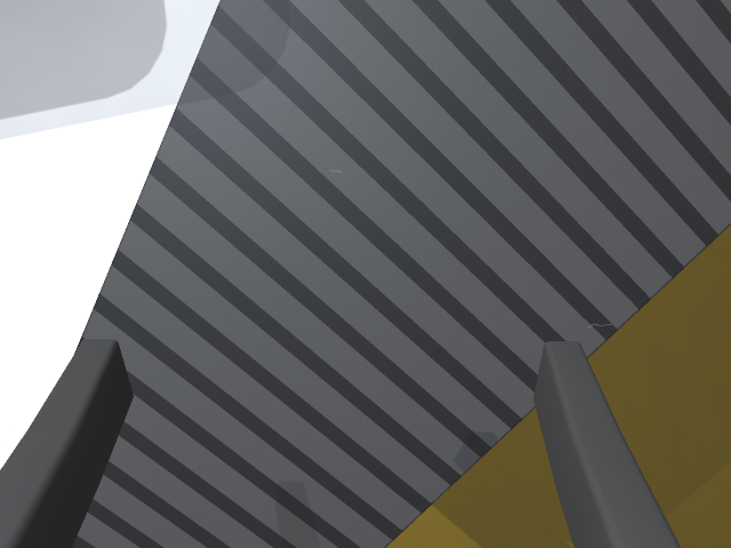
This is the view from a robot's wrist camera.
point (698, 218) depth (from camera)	27.5 centimeters
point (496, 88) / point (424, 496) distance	17.2 centimeters
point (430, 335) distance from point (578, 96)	10.7 centimeters
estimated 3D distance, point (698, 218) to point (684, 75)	5.6 centimeters
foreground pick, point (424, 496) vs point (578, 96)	Point (578, 96)
